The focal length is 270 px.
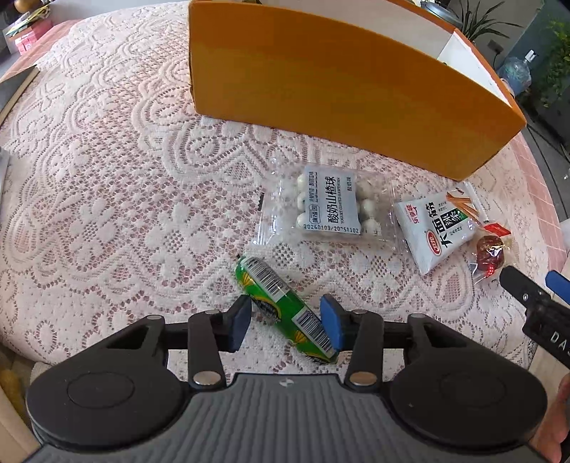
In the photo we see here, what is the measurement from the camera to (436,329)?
0.083 m

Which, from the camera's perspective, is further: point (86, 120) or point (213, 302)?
point (86, 120)

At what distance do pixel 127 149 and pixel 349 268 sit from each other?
21.5 centimetres

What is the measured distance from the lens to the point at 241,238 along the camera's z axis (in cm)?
18.9

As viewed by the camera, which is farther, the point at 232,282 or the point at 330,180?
the point at 330,180

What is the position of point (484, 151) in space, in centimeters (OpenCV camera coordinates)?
(19.7, -8.6, 20.0)

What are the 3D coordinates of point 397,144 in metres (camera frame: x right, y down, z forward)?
(0.104, -0.088, 0.224)

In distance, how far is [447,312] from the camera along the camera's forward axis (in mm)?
197

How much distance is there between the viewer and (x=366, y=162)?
9.30 inches

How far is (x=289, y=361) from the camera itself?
0.162 m

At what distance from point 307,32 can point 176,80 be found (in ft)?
0.568

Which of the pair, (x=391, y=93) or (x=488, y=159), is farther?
(x=488, y=159)

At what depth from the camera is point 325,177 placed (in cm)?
19.8

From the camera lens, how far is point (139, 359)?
62 mm

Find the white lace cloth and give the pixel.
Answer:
(106, 213)

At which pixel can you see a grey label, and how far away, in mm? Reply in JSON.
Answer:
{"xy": [329, 210], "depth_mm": 189}

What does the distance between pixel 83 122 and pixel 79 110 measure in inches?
1.13

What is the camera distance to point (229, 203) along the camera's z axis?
0.644 ft

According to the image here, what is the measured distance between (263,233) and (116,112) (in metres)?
0.204
